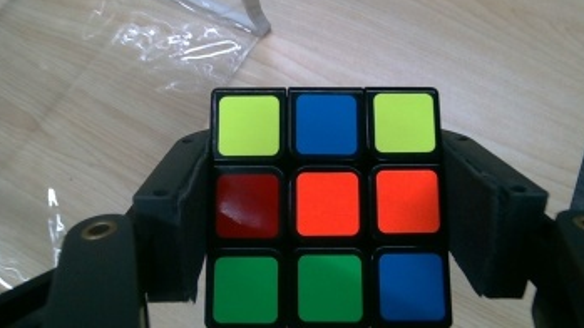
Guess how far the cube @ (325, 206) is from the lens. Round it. Relative to the camera, the cube @ (325, 206) sits at a depth of 8 centimeters.
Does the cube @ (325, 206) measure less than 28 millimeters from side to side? yes
